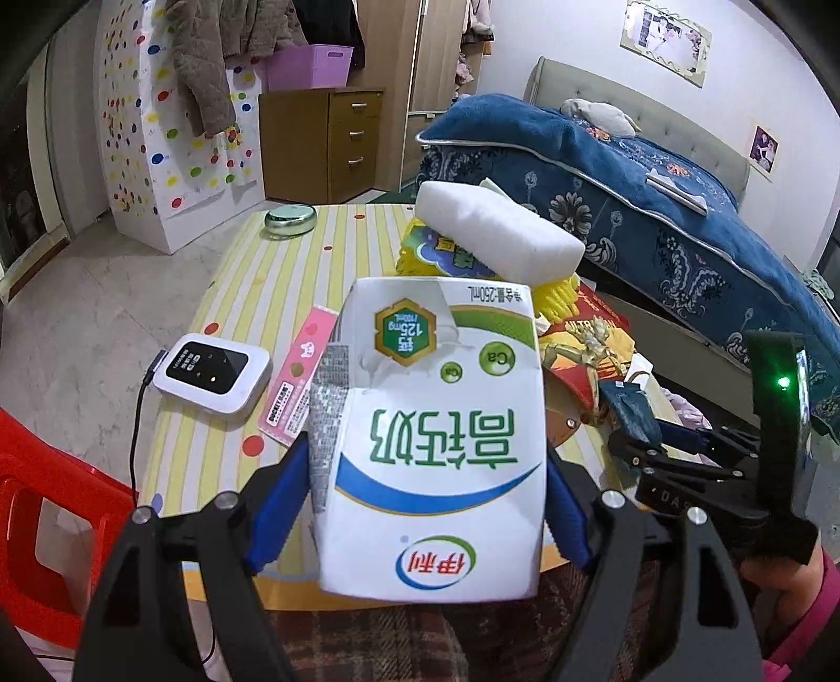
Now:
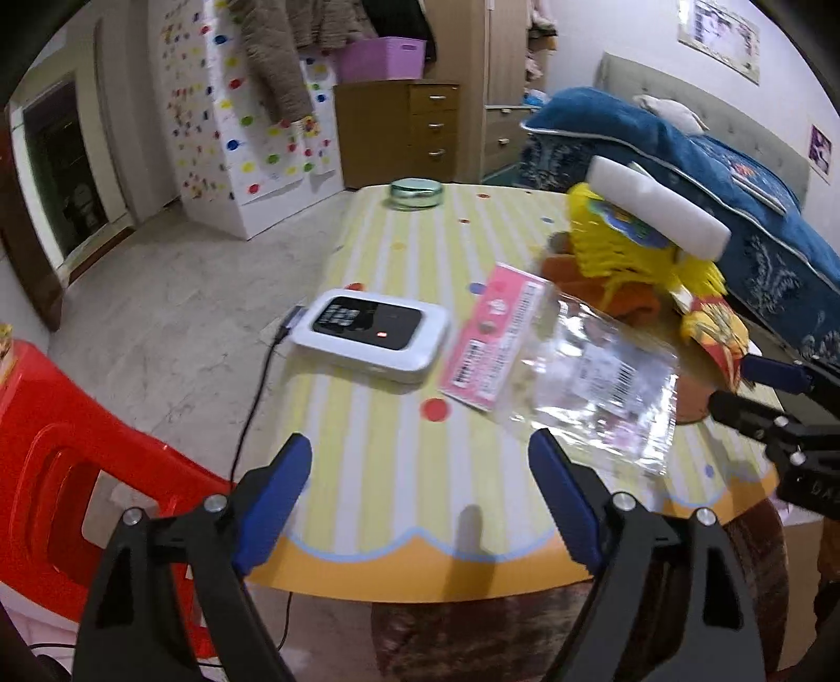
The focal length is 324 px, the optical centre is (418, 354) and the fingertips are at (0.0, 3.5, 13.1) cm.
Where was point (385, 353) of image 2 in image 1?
[213, 397]
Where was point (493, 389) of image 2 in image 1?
[295, 427]
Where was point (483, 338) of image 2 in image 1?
[293, 381]
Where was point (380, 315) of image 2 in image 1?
[215, 360]
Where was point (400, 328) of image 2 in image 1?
[226, 373]
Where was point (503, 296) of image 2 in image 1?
[313, 338]
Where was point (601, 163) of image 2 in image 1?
[428, 188]
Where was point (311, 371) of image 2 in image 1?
[170, 409]
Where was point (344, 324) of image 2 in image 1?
[188, 369]
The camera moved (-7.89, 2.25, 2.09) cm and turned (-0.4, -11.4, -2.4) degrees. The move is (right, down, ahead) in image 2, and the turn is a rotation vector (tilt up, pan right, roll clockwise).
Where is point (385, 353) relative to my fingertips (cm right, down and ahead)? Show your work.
Same point in image 1: (213, 397)
Lens distortion: too large to triangulate
Depth ≈ 18.2 cm
Right of the camera = (x − centre x) × depth ÷ focal length = (385 − 418) × 18.2 ÷ 324 = -1.9 cm
Down from the camera = (y − centre y) × depth ÷ focal length = (353 − 354) × 18.2 ÷ 324 = -0.1 cm
From the fingertips = (right, down, depth) − fingertips = (-1.9, -0.1, 18.2) − (0.0, 3.5, 13.1) = (-1.9, -3.6, 5.1) cm
Is that point where the fingertips would close? no
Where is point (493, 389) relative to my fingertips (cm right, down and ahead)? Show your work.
Same point in image 1: (295, 427)
Lens distortion: small
With the camera's turn undone = (295, 427) rotated by (0.4, 11.4, 2.4) degrees = (362, 417)
Shift in x = 362 − 493 = -131 px
Pixels from centre = 362 − 418 = -56 px
Depth = (focal length × move right − pixels from centre × move ahead) ÷ shift = (324 × (-7.89) − (-56) × 2.09) ÷ (-131) = (-2556.36 − (-117.04)) ÷ (-131) = -2439.32 ÷ (-131) = 18.6 cm
Right of the camera = (x − centre x) × depth ÷ focal length = (493 − 418) × 18.6 ÷ 324 = 4.3 cm
Down from the camera = (y − centre y) × depth ÷ focal length = (389 − 354) × 18.6 ÷ 324 = 2.0 cm
From the fingertips = (right, down, depth) − fingertips = (4.3, 2.0, 18.6) − (0.0, 3.5, 13.1) = (4.3, -1.5, 5.5) cm
Is that point where the fingertips would close? no
